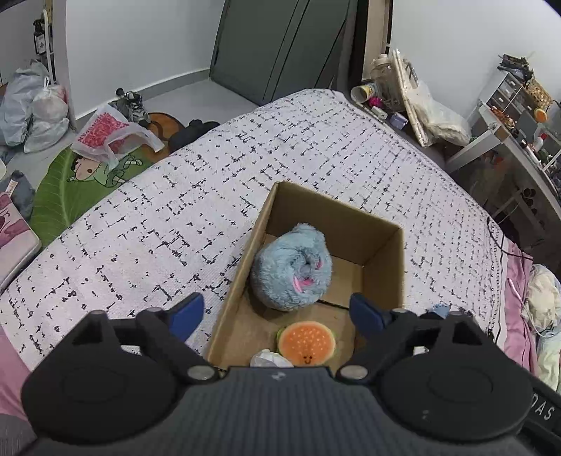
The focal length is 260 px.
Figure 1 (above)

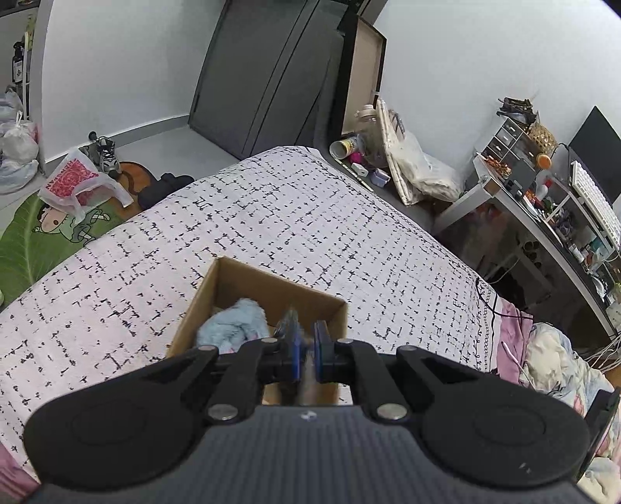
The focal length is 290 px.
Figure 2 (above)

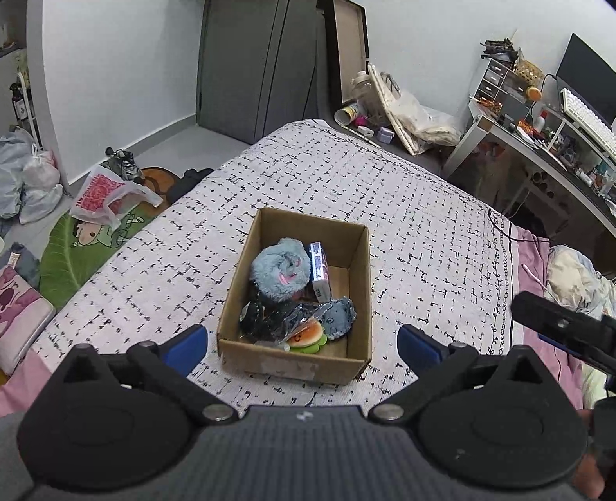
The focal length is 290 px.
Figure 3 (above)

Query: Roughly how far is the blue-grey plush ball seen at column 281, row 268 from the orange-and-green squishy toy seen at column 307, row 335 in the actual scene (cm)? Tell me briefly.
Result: Roughly 9cm in a straight line.
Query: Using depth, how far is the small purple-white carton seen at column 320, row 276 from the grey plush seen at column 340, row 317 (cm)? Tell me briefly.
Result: Close to 6cm.
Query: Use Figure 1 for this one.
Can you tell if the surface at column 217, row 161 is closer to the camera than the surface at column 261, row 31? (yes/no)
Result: Yes.
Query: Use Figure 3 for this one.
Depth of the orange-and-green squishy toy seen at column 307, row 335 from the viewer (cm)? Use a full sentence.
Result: The orange-and-green squishy toy seen at column 307, row 335 sits about 33cm away.
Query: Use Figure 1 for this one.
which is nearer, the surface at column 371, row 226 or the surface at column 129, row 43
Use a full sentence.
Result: The surface at column 371, row 226 is closer to the camera.
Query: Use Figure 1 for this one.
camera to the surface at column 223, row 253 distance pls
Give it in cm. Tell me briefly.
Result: Approximately 31cm.
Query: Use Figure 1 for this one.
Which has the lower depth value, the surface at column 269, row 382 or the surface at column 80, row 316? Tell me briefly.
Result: The surface at column 269, row 382 is the nearer one.
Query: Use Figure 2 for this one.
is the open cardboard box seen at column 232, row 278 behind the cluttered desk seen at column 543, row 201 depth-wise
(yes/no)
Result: No.
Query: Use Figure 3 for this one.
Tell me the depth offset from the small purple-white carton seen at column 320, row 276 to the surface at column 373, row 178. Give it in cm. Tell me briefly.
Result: Around 29cm deeper.
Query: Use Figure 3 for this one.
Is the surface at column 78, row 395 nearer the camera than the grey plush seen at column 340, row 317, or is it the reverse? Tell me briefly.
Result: The surface at column 78, row 395 is in front.
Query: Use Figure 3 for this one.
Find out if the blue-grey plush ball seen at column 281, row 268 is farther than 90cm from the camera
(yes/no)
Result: No.
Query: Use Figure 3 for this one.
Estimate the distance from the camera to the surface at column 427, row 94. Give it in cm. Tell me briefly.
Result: Approximately 100cm.
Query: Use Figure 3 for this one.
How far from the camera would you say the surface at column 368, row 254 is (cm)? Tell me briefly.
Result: Estimated at 35cm.
